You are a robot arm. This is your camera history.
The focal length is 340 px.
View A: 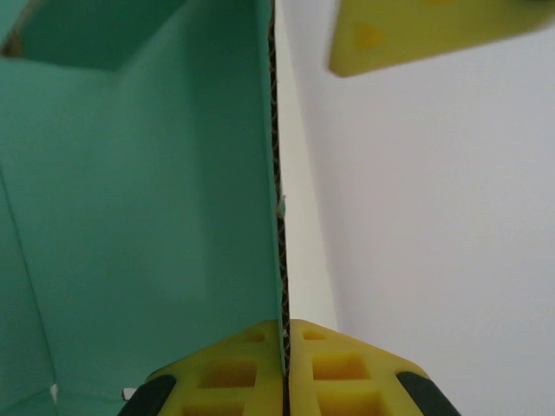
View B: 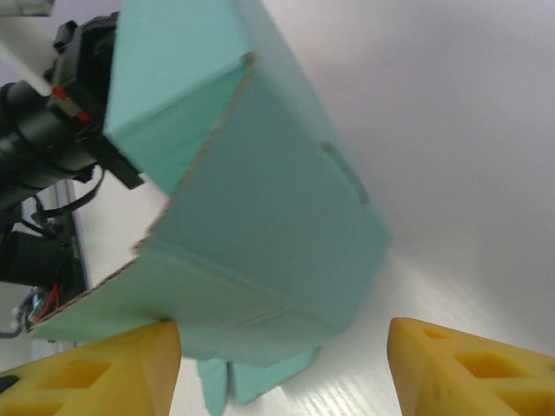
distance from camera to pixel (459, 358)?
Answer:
It's roughly 7.0 centimeters from the lens.
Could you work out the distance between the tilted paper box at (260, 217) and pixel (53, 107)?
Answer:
~14.3 centimeters
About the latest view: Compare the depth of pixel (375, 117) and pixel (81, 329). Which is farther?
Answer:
Pixel (375, 117) lies farther out.
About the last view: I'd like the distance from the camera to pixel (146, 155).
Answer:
The camera is 8.6 centimeters from pixel (146, 155).
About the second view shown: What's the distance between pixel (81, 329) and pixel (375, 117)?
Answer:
roughly 20.2 centimeters
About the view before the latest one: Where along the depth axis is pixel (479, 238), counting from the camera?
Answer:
About 40.2 centimeters.
